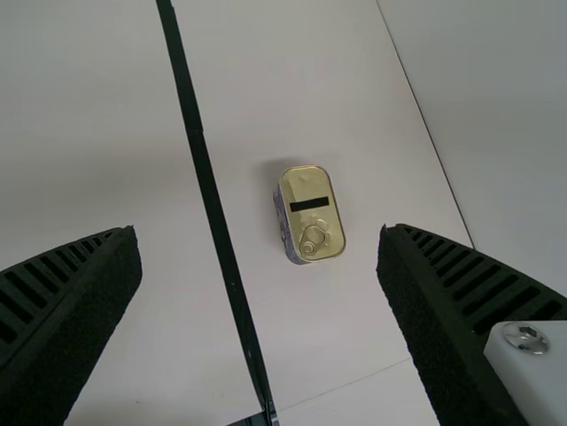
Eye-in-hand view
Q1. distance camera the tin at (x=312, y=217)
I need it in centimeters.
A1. Around 36.1 cm.

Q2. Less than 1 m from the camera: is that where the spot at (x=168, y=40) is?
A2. yes

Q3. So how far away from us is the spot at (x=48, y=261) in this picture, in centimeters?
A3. Close to 9.0 cm.

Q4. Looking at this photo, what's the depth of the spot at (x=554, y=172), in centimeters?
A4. Maybe 34.6 cm.

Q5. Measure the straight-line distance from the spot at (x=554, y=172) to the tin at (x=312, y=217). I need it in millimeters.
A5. They're about 247 mm apart.

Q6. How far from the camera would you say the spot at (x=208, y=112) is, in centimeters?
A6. Roughly 41.3 cm.

